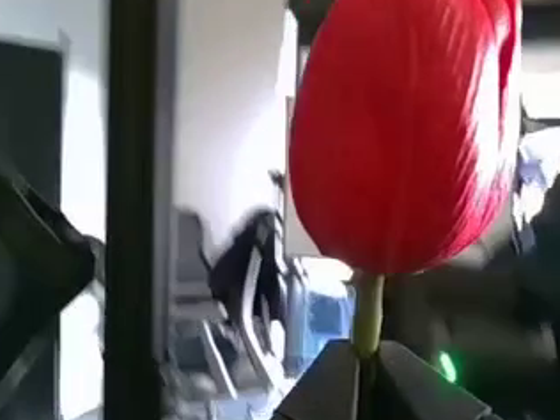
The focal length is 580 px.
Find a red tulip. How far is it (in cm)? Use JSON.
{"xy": [403, 124], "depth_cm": 8.7}
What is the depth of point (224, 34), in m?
3.25
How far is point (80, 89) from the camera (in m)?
2.52
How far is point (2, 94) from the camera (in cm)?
203.3
